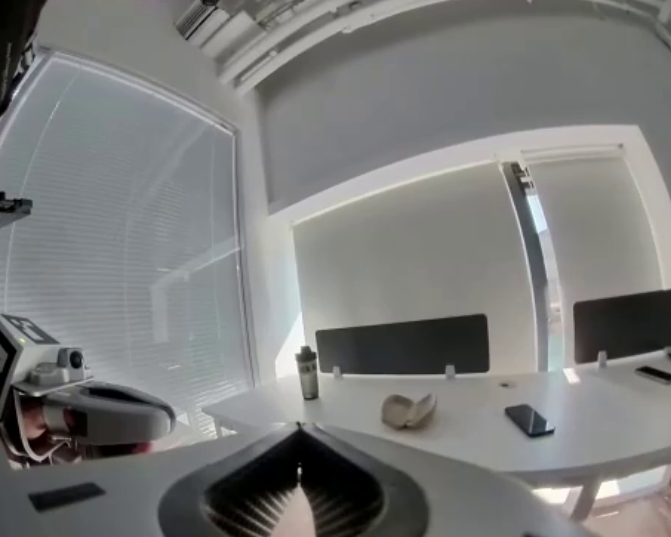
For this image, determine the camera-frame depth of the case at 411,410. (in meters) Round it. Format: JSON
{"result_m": 0.56}

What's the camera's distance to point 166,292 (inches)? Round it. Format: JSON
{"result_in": 29}

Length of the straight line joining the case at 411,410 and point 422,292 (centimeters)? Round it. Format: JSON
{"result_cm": 63}

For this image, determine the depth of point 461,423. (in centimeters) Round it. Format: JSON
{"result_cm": 46}

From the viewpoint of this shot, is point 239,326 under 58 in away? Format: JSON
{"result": true}

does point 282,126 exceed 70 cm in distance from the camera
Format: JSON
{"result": true}

